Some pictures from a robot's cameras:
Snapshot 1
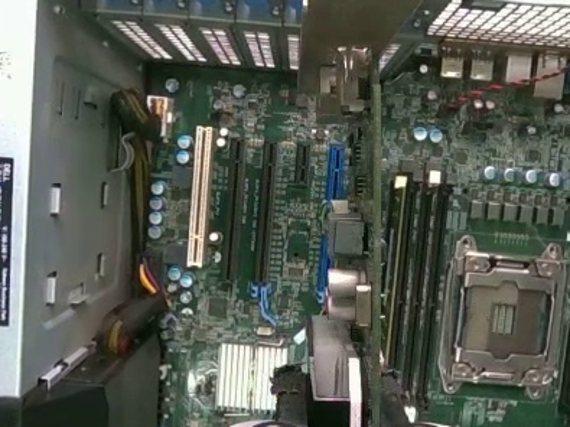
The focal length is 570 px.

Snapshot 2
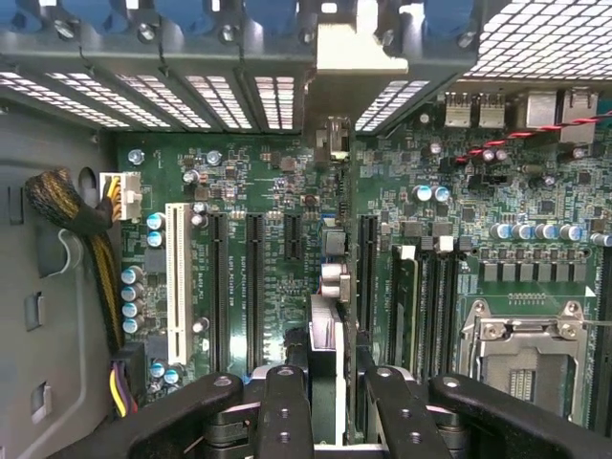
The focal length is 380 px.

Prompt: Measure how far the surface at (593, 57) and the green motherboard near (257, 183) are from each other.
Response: 156mm

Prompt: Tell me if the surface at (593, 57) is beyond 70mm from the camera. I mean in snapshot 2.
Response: yes

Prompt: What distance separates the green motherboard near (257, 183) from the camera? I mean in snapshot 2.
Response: 206mm

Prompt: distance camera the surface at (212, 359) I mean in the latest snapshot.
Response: 210mm

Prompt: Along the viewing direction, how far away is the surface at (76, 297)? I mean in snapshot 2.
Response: 178mm

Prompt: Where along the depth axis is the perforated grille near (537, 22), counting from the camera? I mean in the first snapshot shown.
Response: 273mm

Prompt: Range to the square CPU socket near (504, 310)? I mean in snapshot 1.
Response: 357mm

